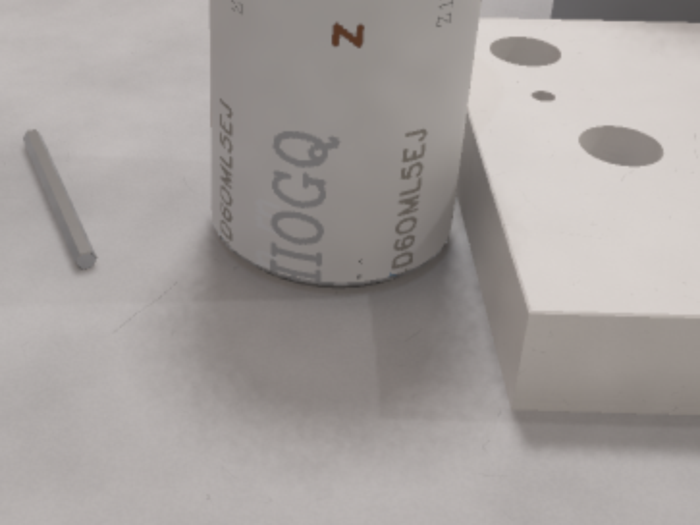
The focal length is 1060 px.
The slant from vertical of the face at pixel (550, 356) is 0°.
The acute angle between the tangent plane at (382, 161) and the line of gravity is 0°.
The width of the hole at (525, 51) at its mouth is 2.2 centimetres.
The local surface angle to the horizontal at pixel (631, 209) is 0°.
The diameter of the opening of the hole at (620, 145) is 2.2 centimetres.
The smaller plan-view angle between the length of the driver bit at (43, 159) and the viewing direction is 29°.
